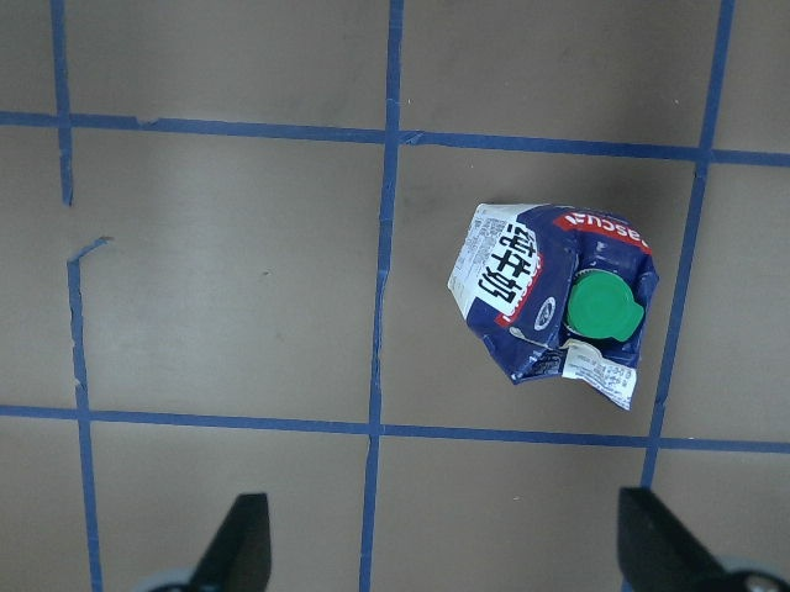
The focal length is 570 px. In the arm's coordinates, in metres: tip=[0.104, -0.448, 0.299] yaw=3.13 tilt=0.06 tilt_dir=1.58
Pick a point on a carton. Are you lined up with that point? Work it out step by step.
Carton: pixel (541, 290)
Where the gripper would land: (412, 306)
Offset right in the picture ≈ 0.062 m
Offset up in the picture ≈ 0.038 m
Picture right, in the arm's axes = (cos(yaw), sin(yaw)) = (cos(3.13), sin(3.13)) = (-1.000, 0.012)
Picture up, in the arm's axes = (-sin(yaw), cos(yaw)) = (-0.012, -1.000)
Move = offset right · picture right + offset up · picture up = 0.062 · (-1.000, 0.012) + 0.038 · (-0.012, -1.000) = (-0.062, -0.037) m
Goal = tip + move = (0.104, -0.448) + (-0.062, -0.037) = (0.042, -0.485) m
Length of the move = √((-0.062)² + (-0.037)²) = 0.072 m
Lined up (within 0.02 m)? 0.072 ≥ 0.02, so no
